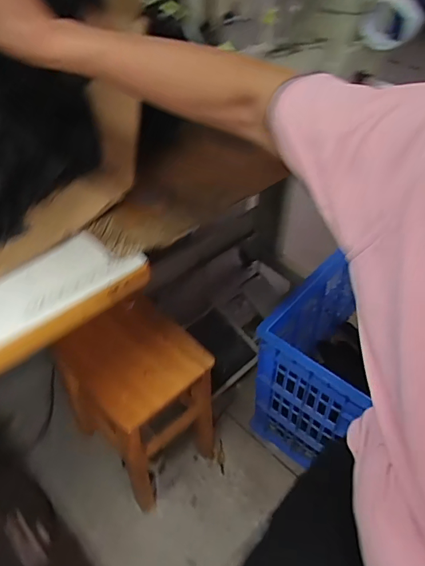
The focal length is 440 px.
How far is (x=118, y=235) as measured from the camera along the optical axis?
2.138 ft

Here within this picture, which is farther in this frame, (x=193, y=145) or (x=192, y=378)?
(x=192, y=378)

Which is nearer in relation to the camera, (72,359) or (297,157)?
(297,157)

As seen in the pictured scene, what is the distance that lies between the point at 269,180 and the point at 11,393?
90.6 centimetres

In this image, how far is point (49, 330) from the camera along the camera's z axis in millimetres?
552

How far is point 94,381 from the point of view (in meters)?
0.87

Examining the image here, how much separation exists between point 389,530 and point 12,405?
41.42 inches

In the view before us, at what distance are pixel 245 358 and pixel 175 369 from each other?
502mm

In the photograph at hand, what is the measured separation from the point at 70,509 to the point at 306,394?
0.64 m

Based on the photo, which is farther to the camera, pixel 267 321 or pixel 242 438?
pixel 242 438

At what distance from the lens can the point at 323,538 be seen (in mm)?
494

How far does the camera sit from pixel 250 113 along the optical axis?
42.3cm

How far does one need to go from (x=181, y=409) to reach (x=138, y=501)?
0.856 feet

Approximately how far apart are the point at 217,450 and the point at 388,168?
106.8 centimetres

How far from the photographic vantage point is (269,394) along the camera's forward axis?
3.582ft

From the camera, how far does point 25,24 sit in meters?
0.41

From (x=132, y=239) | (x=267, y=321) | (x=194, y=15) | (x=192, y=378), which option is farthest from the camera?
(x=267, y=321)

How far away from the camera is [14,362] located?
1.756 ft

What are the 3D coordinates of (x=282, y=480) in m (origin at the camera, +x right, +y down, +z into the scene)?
(0.173, 0.491, 1.103)

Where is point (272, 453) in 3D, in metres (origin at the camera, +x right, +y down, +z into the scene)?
(0.160, 0.453, 1.181)

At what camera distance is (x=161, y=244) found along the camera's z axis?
2.158ft

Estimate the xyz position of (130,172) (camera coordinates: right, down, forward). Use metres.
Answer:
(-0.128, -0.173, 0.680)

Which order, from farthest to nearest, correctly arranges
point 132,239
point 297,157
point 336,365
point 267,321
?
point 336,365, point 267,321, point 132,239, point 297,157
